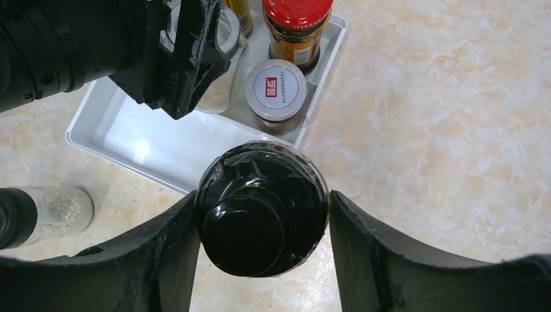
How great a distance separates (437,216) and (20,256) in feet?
1.807

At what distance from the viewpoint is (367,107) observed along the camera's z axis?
37.7 cm

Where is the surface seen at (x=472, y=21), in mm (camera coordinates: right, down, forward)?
(273, -189, 385)

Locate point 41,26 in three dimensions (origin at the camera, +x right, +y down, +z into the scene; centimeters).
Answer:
(-10.9, -6.1, 12.9)

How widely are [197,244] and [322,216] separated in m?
0.057

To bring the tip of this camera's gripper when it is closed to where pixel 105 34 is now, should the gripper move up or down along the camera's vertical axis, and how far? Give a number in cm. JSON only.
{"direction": "up", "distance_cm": 8.9}

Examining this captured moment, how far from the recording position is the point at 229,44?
0.255m

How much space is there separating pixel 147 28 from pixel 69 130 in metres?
0.265

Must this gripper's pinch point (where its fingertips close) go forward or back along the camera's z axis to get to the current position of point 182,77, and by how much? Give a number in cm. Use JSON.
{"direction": "forward", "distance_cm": 3.8}

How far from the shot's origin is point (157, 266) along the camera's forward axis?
0.081 meters

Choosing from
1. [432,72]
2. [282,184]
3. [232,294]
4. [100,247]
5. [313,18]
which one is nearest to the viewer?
[100,247]

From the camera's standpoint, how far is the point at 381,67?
15.04 inches

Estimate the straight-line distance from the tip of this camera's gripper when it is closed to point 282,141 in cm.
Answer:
20.8

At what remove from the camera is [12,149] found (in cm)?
38.6

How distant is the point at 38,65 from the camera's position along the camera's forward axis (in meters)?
0.132

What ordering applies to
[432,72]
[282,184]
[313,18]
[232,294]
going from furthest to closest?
[432,72]
[232,294]
[313,18]
[282,184]

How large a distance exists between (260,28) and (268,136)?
154 millimetres

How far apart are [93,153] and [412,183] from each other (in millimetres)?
406

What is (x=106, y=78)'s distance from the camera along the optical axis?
36.6 cm

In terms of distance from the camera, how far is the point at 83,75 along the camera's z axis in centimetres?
15.3

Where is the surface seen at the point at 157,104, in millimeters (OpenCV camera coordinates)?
(-87, -39, 206)

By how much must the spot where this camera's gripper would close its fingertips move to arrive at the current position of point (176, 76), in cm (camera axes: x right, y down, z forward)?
(-6.3, -7.5, 4.0)

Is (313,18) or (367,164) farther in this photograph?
(367,164)

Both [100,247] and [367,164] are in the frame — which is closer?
[100,247]

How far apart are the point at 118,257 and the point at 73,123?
0.358 metres

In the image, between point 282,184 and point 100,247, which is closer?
point 100,247

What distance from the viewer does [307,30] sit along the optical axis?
10.18 inches
